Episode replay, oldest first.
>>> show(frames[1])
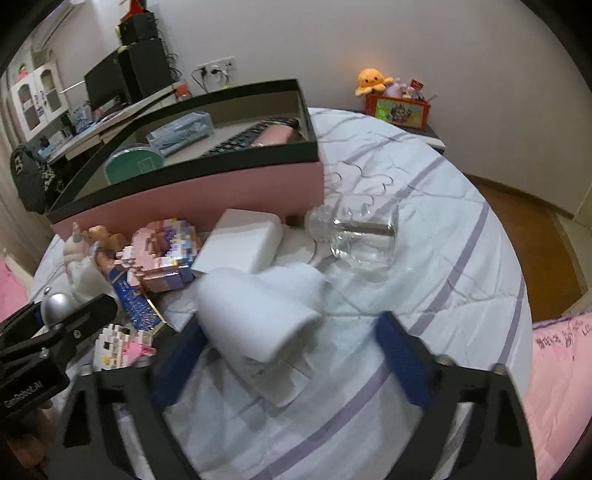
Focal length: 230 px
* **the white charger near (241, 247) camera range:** 126 mm
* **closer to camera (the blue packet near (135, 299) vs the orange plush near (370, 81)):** The blue packet
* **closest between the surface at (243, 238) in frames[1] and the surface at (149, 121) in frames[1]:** The surface at (243, 238) in frames[1]
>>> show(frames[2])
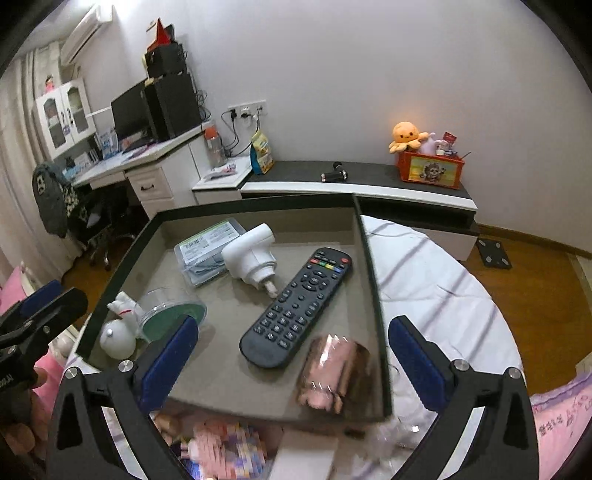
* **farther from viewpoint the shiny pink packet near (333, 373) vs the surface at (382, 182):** The surface at (382, 182)
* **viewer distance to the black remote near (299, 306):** 200 mm
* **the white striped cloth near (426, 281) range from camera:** 216 mm
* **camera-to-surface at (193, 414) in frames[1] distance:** 86 mm
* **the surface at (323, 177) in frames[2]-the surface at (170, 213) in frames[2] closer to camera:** The surface at (170, 213) in frames[2]
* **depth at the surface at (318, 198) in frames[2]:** 263 mm
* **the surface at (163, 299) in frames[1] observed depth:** 130 mm
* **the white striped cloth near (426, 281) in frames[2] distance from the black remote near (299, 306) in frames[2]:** 140 mm
